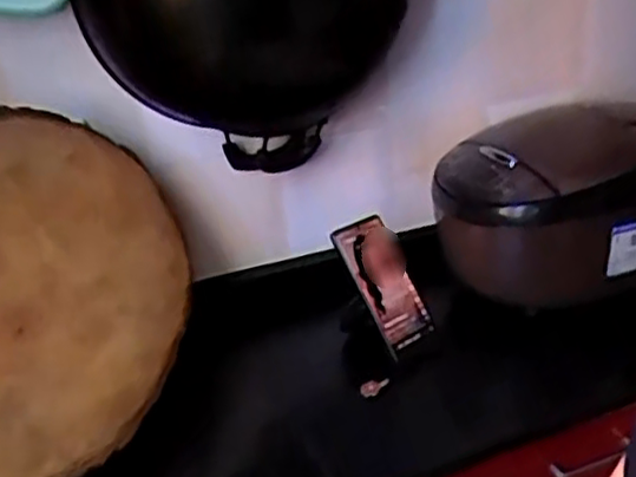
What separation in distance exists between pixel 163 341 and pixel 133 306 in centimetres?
4.7

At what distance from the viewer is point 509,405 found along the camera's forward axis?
33.45 inches

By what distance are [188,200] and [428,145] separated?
334 millimetres

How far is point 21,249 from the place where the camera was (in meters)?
0.696

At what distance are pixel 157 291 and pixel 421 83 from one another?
42.3 cm

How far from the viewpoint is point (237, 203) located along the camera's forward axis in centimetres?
103.3

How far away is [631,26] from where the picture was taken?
3.414 feet

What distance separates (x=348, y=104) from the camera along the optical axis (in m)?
0.888

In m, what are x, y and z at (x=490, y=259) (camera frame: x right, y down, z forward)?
(0.195, 0.023, 0.873)

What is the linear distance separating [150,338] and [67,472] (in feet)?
0.485

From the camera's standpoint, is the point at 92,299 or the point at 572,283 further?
the point at 572,283

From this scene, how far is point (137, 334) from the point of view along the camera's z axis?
76.0 centimetres

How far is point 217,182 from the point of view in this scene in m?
0.968

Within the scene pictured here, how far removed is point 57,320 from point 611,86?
81.0cm

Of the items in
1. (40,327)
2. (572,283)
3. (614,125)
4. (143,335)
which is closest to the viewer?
(40,327)

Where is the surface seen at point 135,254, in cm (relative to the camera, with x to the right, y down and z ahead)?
(-18.4, 1.6, 78.7)

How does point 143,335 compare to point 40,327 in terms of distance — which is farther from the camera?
point 143,335

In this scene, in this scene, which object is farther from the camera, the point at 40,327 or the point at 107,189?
the point at 107,189

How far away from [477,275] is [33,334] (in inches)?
18.76

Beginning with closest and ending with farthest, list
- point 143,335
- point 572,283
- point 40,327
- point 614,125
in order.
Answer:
point 40,327
point 143,335
point 572,283
point 614,125

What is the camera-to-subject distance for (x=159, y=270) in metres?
0.812

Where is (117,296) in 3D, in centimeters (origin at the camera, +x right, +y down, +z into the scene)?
(-19.1, 5.6, 74.9)

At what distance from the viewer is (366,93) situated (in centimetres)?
89.5
